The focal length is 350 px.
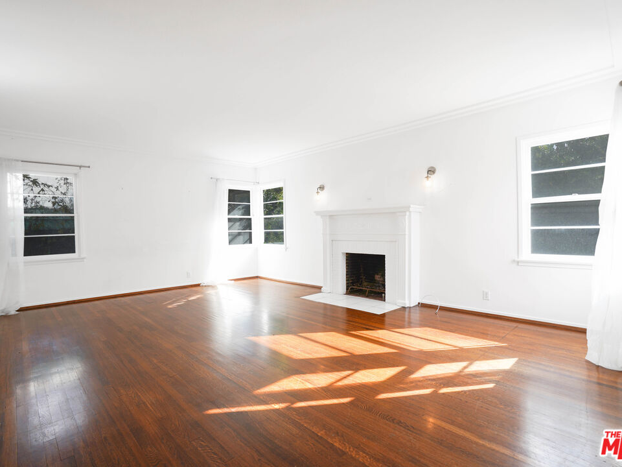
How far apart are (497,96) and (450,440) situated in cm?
381

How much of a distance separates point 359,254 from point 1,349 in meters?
4.82

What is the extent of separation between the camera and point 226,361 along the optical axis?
3.05 m

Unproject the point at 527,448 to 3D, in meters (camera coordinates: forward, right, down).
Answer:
(1.83, 1.12, 1.12)

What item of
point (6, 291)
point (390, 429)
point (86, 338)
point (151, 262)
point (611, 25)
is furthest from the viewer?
point (151, 262)

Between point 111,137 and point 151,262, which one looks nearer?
point 111,137

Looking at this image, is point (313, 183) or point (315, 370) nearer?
point (315, 370)

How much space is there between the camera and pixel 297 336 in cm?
375

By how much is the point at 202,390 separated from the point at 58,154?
5.00 meters

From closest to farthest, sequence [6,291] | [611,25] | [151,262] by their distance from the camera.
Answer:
[611,25], [6,291], [151,262]

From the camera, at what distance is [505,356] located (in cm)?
312

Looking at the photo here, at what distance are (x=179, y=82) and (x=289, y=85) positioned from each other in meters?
1.14

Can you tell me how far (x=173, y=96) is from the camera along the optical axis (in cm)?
388

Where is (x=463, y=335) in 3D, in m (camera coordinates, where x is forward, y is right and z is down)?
(3.75, 1.63, 1.09)

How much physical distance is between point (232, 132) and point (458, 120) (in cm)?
329

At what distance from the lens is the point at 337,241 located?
597cm

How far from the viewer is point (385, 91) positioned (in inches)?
154

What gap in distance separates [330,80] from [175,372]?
10.3 feet

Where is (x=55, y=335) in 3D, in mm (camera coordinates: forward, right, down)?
(3868, -2917, 1164)

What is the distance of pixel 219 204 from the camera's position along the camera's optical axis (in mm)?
7281

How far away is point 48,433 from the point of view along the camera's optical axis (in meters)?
1.99

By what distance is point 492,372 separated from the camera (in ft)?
9.12

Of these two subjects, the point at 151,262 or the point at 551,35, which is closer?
the point at 551,35
